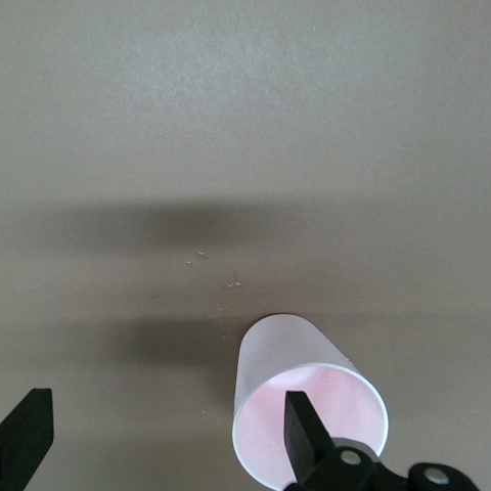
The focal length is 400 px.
The fingertips would come level with the small pale pink plastic cup after a forward move of 4 centimeters.
To point right at the small pale pink plastic cup, I need to shift 6 centimeters right and 1 centimeter up.
